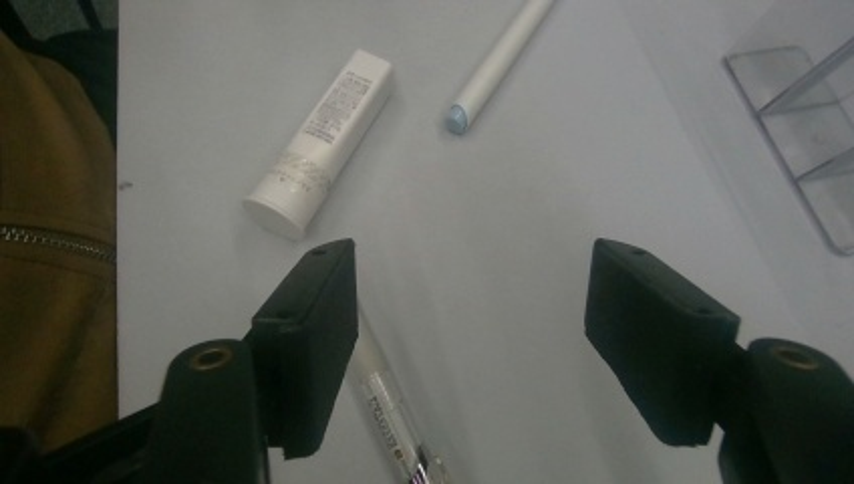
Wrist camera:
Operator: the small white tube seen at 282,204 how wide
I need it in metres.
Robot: Roughly 0.022 m
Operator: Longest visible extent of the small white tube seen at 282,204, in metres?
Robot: Roughly 0.090 m
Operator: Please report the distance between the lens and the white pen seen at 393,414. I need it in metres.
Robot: Roughly 0.156 m
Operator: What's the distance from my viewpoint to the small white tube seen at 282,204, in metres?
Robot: Roughly 0.164 m
